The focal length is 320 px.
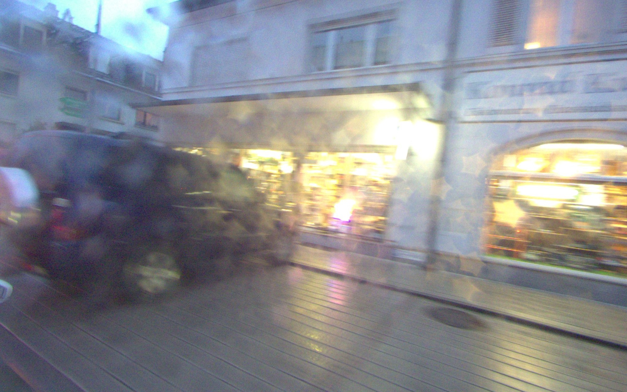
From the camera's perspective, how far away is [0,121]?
16.6 metres

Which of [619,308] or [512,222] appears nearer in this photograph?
[619,308]

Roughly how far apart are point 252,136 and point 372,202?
14.2 ft

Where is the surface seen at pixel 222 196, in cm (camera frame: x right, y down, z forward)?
(-134, -11, 465)

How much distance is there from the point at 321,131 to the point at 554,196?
5.60 meters

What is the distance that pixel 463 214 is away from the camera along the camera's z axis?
7051 mm

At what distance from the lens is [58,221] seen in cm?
288

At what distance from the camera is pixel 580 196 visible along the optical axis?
6.70 m

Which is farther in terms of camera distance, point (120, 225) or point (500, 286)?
point (500, 286)

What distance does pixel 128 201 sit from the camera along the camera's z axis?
3385 millimetres

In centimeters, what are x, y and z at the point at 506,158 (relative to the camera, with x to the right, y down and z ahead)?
(412, -96, 693)

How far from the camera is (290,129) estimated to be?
9296 millimetres

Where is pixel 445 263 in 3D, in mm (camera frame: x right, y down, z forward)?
(2878, 1236, 7119)

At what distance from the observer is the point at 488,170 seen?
22.5ft

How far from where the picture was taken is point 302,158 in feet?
30.2

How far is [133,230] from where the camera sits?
343 centimetres

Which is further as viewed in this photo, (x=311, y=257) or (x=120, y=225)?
(x=311, y=257)

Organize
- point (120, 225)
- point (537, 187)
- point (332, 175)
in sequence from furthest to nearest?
point (332, 175)
point (537, 187)
point (120, 225)

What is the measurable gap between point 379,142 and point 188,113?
22.1 ft

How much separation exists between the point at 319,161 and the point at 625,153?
6613mm

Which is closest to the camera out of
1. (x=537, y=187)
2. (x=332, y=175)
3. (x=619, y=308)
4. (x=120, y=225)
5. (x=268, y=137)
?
(x=120, y=225)

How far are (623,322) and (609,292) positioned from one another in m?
1.21

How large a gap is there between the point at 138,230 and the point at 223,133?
768 centimetres
